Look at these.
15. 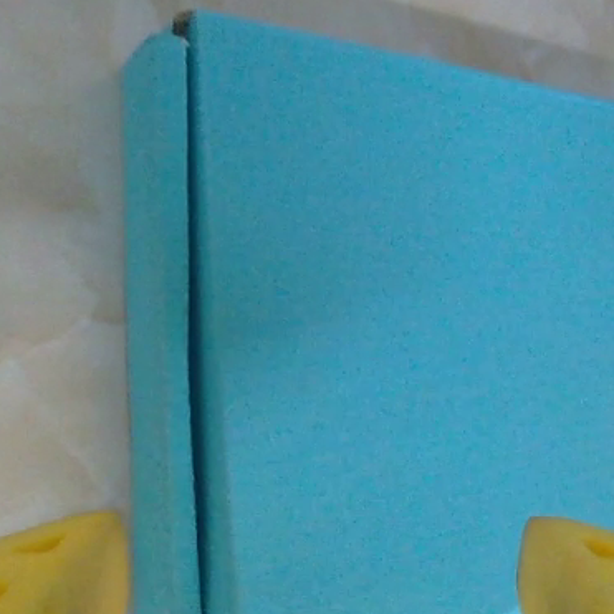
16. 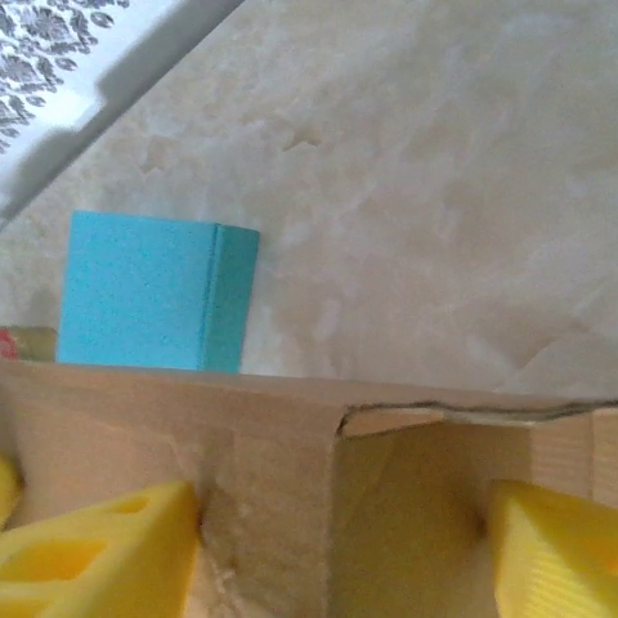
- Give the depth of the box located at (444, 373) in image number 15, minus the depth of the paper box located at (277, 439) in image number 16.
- 6.5 cm
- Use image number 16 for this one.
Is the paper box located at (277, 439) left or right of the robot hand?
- Left
